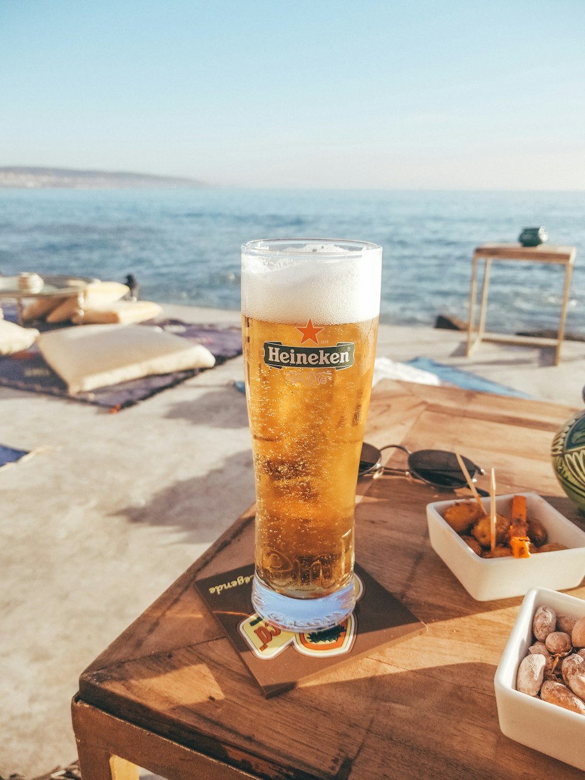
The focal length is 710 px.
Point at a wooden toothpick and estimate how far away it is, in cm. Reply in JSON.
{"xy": [492, 510], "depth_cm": 38.0}
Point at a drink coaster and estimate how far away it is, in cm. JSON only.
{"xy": [305, 648], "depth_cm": 34.9}
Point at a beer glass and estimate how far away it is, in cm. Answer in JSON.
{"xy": [308, 416], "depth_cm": 34.6}
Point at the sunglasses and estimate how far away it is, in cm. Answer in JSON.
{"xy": [420, 466], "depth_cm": 49.8}
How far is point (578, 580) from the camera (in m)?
0.385
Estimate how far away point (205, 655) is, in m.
0.345
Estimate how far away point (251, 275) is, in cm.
34.4
